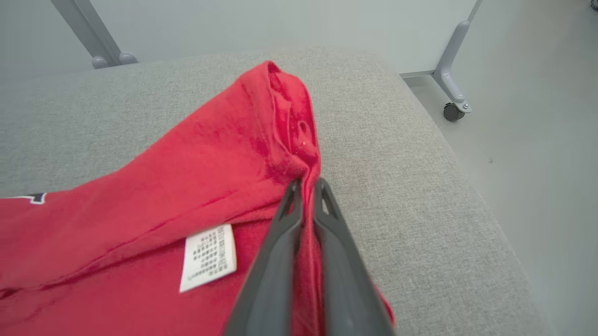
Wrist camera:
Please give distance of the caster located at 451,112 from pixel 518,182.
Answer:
I'd say 30.6 cm.
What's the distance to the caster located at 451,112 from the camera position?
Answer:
The camera is 80.3 cm from the caster located at 451,112.
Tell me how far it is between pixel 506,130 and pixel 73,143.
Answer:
103.0 cm or so.
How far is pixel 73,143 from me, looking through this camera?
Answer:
I'd say 21.8 cm.
